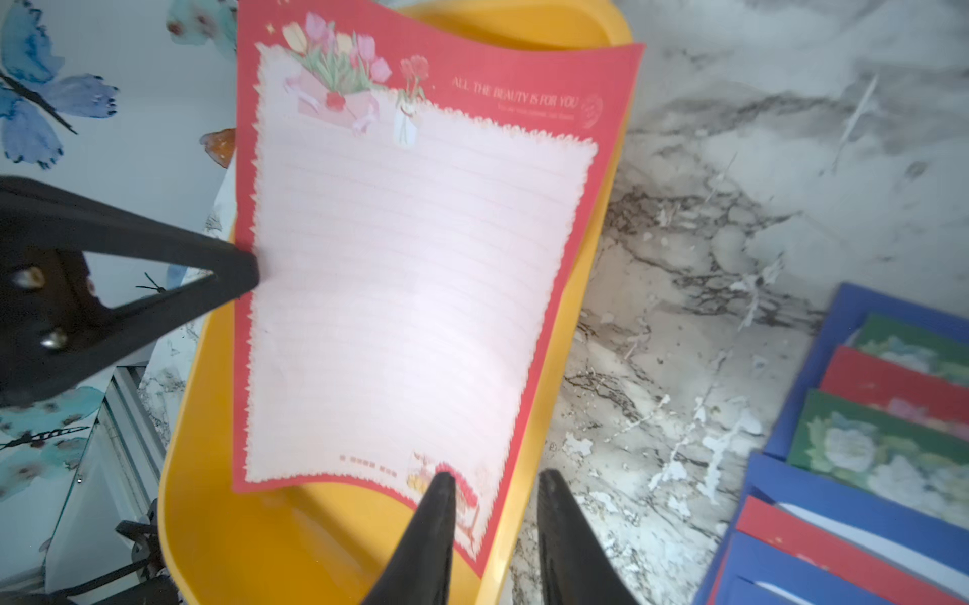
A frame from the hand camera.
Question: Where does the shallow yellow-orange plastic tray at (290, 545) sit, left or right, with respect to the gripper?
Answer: Left.

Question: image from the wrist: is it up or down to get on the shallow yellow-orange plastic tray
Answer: Down.

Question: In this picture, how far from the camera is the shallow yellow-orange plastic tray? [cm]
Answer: Roughly 24.1 cm.

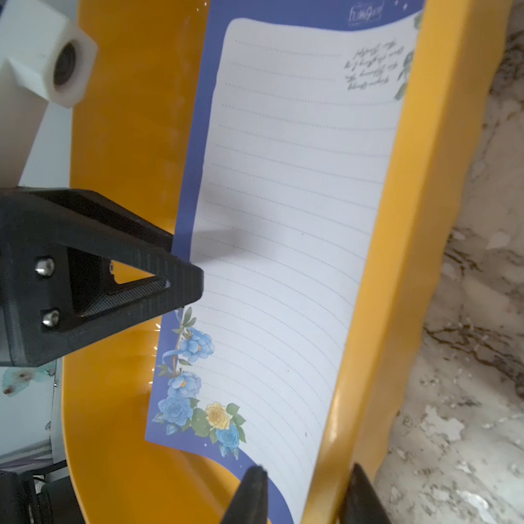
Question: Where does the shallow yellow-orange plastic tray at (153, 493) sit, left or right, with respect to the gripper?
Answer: Left.

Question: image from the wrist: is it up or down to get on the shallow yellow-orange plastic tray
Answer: Down.

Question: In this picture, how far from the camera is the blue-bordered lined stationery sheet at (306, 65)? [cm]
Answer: Roughly 15.2 cm.

